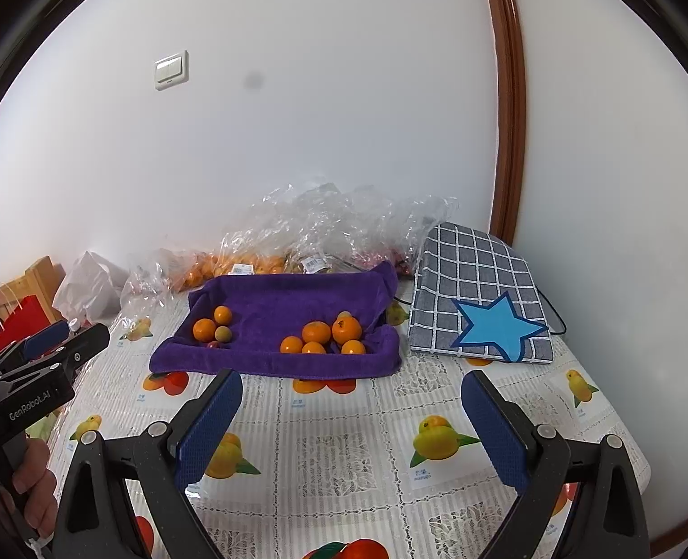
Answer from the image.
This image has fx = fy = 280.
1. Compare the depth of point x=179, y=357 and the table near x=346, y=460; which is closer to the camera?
Closer: the table near x=346, y=460
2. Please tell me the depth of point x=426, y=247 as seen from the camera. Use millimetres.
The camera is 512 millimetres from point x=426, y=247.
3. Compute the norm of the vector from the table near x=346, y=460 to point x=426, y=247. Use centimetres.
It comes to 39.8 centimetres.
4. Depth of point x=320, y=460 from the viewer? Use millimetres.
Estimated at 247 millimetres.
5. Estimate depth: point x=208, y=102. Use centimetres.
Its depth is about 47.9 centimetres.
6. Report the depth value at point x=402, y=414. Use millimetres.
Depth: 294 millimetres.
